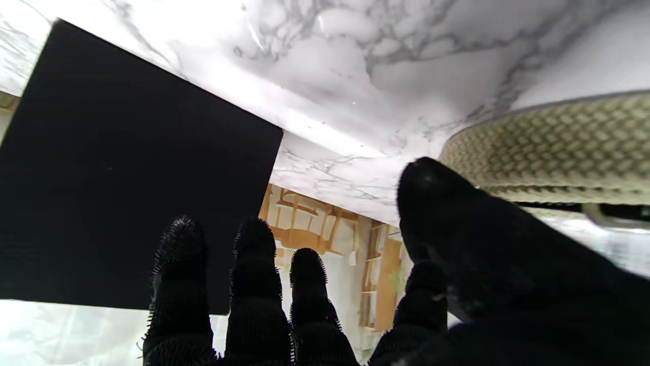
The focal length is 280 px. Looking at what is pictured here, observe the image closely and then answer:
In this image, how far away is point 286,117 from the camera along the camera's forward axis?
0.637ft

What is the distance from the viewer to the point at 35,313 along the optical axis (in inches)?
16.90

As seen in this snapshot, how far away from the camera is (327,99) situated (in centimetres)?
15.3

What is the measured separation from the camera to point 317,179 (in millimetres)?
394

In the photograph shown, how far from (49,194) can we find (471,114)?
0.216m

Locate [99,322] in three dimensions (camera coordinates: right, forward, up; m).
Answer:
(-0.382, 0.479, -0.237)

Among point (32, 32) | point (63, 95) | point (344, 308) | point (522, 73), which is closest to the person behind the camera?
point (522, 73)

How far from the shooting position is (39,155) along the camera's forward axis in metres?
0.140

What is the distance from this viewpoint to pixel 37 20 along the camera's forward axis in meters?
0.150

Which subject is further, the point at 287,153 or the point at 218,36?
the point at 287,153

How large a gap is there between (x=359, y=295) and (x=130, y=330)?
26.65 inches

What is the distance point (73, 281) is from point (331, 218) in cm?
74.2

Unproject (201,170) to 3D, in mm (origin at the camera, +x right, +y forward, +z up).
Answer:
(-78, 186, 11)

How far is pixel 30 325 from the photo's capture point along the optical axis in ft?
1.396

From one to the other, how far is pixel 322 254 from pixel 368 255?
244 mm

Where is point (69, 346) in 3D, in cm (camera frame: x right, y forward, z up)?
(-41.5, 45.4, -26.7)

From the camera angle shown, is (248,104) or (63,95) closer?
(63,95)

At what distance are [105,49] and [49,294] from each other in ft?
0.446

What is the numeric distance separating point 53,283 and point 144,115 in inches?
4.05

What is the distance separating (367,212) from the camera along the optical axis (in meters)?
0.601

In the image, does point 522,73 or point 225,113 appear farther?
point 225,113

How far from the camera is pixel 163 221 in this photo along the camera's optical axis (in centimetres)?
17.4

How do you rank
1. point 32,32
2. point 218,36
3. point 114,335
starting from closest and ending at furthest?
point 218,36 < point 32,32 < point 114,335
